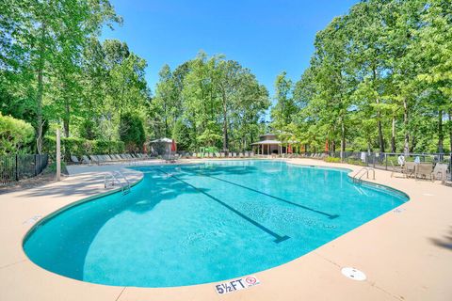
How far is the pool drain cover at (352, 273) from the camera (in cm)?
236.9
